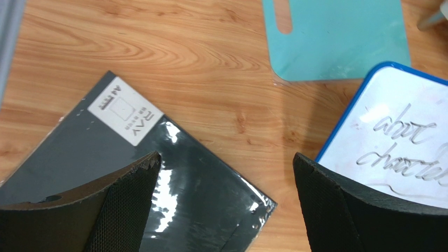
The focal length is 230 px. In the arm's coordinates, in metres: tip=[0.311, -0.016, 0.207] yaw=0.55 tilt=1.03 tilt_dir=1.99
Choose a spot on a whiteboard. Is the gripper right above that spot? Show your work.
Whiteboard: at (385, 149)
Where the gripper would land: (199, 159)
Offset right in the picture ≈ 0.247 m
Offset up in the picture ≈ 0.015 m
Picture right, in the arm's axes = (cos(yaw), sin(yaw)) = (cos(0.55), sin(0.55)) = (0.853, 0.523)
Picture up, in the arm's axes = (-sin(yaw), cos(yaw)) = (-0.523, 0.853)
Move = offset right · picture right + offset up · picture up = 0.247 · (0.853, 0.523) + 0.015 · (-0.523, 0.853) = (0.203, 0.142) m
Target = tip + move = (0.311, -0.016) + (0.203, 0.142) = (0.514, 0.126) m
Length of the move = √(0.203² + 0.142²) = 0.248 m
Lined up (within 0.02 m)? 0.248 ≥ 0.02, so no
